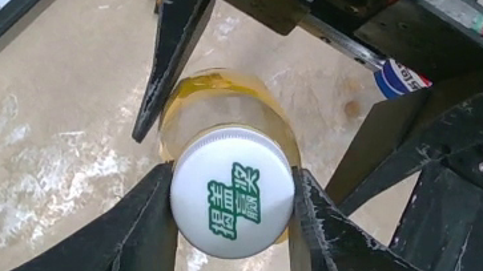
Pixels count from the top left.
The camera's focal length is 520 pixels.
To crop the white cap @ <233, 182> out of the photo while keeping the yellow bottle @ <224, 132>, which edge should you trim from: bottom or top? bottom
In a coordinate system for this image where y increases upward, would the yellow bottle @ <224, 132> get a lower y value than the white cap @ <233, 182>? no
